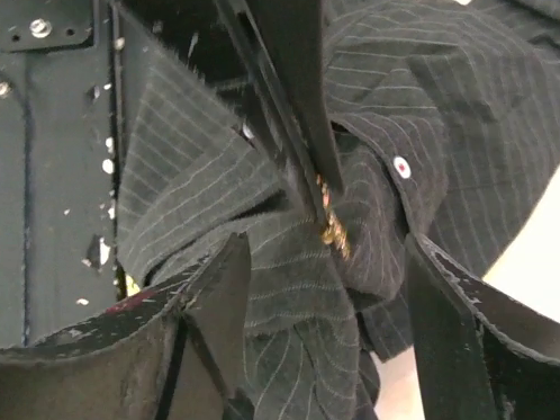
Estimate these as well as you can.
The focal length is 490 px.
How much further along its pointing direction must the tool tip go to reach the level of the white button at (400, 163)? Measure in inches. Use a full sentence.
In the pointing direction, the distance still to close between the jaws and the white button at (400, 163) is 3 in.
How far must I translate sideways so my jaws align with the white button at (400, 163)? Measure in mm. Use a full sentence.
For the fingers to line up with the white button at (400, 163), the hand should shift 34 mm right.
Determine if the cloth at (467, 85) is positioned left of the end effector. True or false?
false
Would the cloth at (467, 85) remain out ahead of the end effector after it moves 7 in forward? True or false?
false
